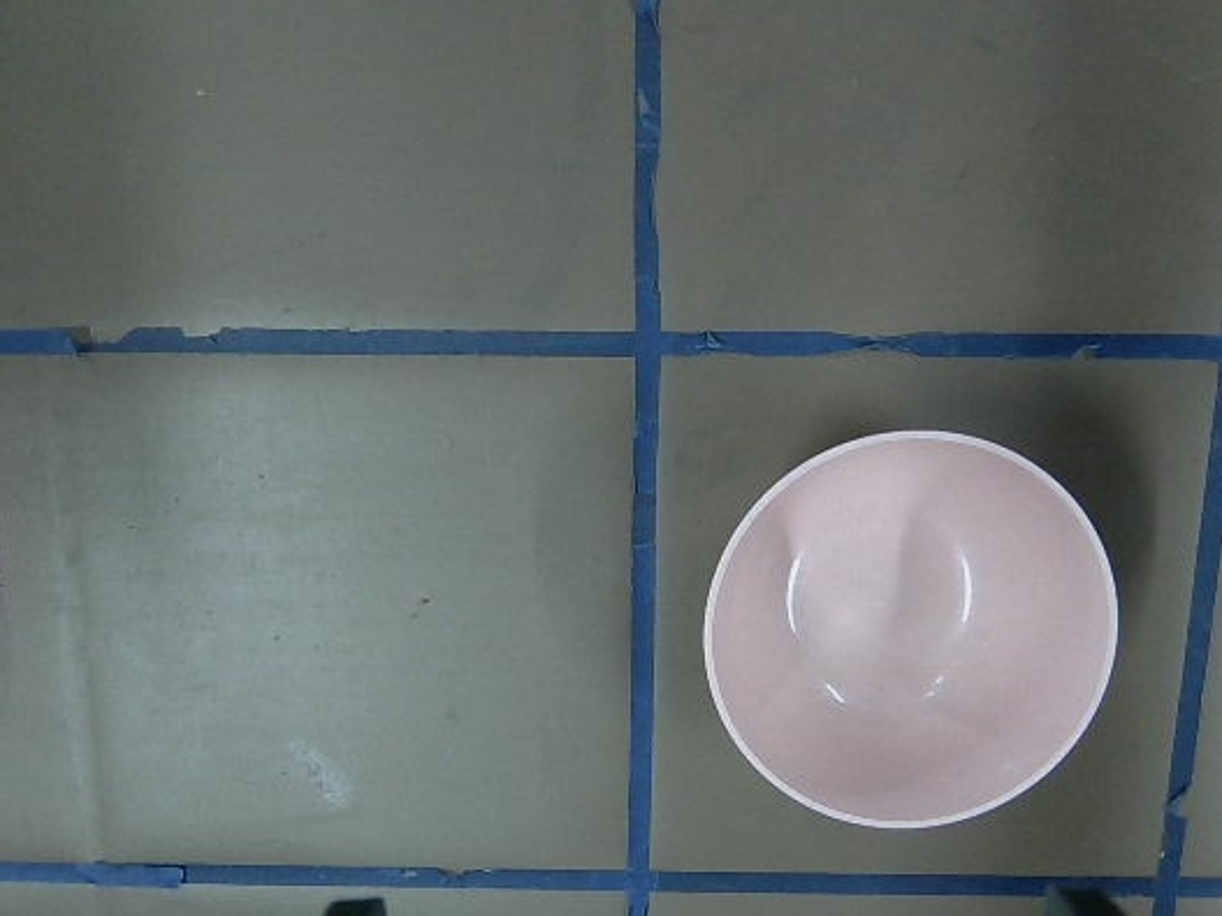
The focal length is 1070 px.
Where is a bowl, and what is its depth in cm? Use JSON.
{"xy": [914, 601], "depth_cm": 45.2}
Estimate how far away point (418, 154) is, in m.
0.422
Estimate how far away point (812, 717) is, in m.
0.446
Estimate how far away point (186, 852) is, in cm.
48.4
